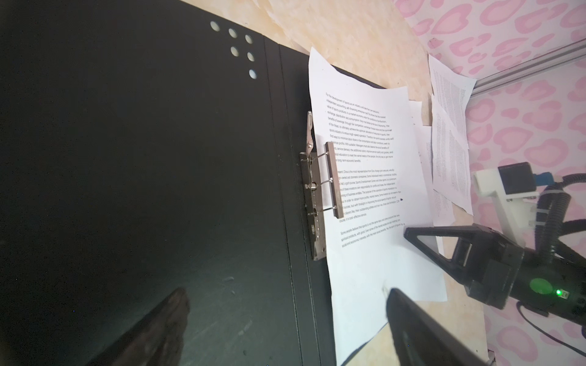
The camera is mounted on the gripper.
Q1. Nearer to camera: the spot at pixel <242, 339>, or the metal clip at <320, 184>? Tell me briefly.
A1. The spot at pixel <242, 339>, I think.

Q2. The spot at pixel <500, 274> and the spot at pixel <141, 328>: which is further from the camera? Tell me briefly.
A2. The spot at pixel <500, 274> is deeper.

Q3. Kindly provide the distance between the spot at pixel <317, 225> and the metal clip at <320, 184>. Tell me briefly.
A3. That's roughly 0.037 metres.

Q4. How far is the spot at pixel <370, 279> from the spot at pixel <242, 339>? Tell me briefly.
A4. Looks like 0.169 metres.

Q5. Find the real distance, not the image one, between the spot at pixel <141, 328> and the spot at pixel <248, 352>. Tell me briefly.
A5. My estimate is 0.107 metres.

